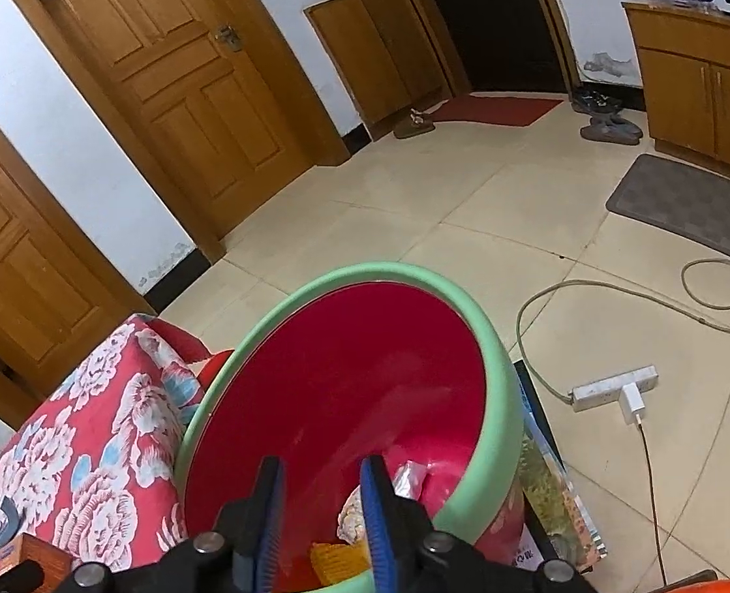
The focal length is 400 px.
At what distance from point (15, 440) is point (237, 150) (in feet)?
6.41

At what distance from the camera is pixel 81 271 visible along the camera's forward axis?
161.0 centimetres

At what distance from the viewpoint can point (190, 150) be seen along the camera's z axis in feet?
6.05

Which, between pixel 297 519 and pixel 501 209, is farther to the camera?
pixel 501 209

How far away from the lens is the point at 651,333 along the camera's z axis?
0.71 metres

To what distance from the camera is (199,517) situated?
0.741 ft

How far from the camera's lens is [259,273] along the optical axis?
1.58m

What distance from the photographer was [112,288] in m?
1.58

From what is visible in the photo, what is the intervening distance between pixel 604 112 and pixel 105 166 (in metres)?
2.24

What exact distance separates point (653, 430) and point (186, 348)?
2.550ft

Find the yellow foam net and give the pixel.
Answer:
[338, 558]

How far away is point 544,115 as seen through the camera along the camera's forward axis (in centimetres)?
175.0

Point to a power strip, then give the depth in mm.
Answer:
[612,389], 624 mm

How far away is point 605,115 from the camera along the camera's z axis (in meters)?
1.44

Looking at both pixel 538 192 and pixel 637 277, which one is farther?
pixel 538 192

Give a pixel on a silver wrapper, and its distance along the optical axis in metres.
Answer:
[410,477], 0.399 metres

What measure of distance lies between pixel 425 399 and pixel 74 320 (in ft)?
6.64

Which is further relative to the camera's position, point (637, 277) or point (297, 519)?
point (637, 277)

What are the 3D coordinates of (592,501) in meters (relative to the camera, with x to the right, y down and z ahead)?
(0.393, 0.316, 0.526)

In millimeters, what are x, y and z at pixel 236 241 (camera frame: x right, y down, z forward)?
(-646, -297, 1967)
